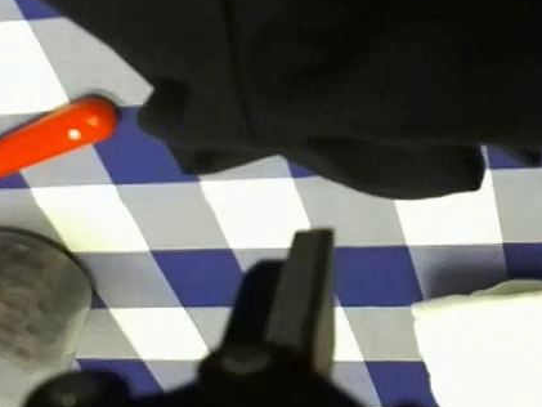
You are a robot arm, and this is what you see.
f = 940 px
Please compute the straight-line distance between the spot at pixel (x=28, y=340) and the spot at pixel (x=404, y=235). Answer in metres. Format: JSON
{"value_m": 0.165}
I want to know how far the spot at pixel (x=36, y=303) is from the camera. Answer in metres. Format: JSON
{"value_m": 0.435}
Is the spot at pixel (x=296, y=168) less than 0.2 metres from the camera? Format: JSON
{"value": false}
